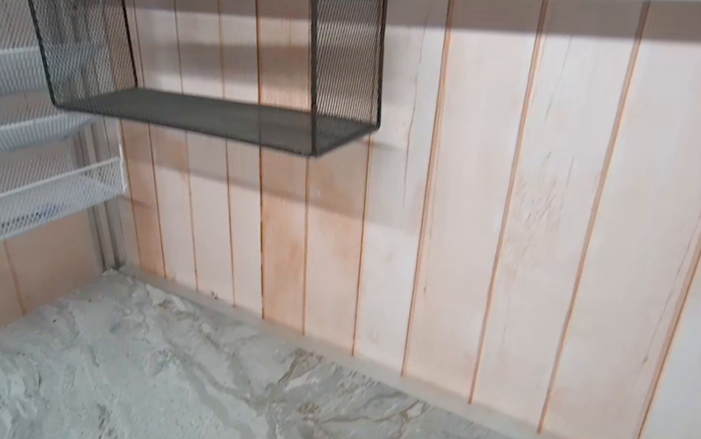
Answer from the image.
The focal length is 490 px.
How far back from the lens is pixel x=481, y=224, in m? Reply in plain English.
=> About 0.492 meters from the camera.
How far does the camera sit from pixel x=497, y=213, in m? Reply in plain English.
=> Close to 0.480 meters.
Measured from the camera, is pixel x=652, y=72 farther than pixel x=353, y=278?
=> no
